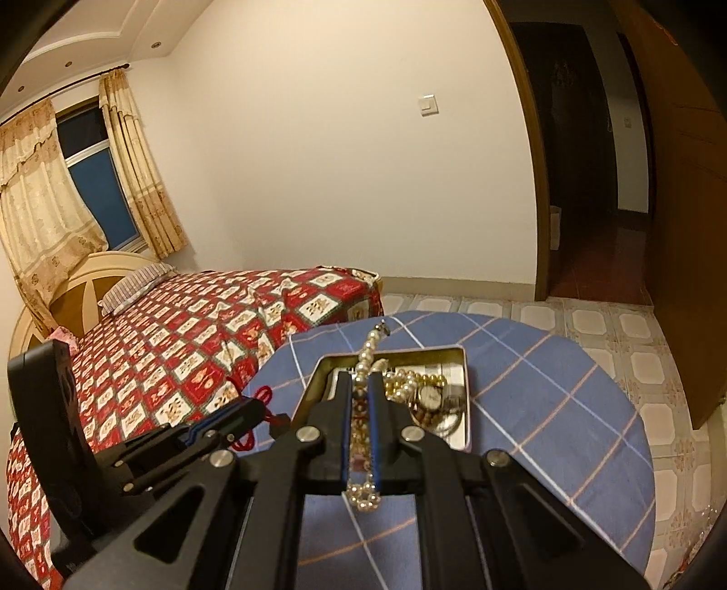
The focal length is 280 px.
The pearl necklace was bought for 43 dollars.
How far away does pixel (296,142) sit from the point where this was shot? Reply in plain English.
From the look of it, pixel (296,142) is 56.1 inches from the camera.
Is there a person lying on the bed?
No, nobody is there.
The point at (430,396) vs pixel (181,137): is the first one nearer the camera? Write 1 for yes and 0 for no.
1
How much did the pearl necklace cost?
The pearl necklace cost 43 dollars.
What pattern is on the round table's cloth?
Crossing pale lines forming checks.
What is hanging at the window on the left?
It is a pair of cream and gold patterned curtains.
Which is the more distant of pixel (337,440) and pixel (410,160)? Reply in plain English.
Measured from the camera, the farther of pixel (337,440) and pixel (410,160) is pixel (410,160).
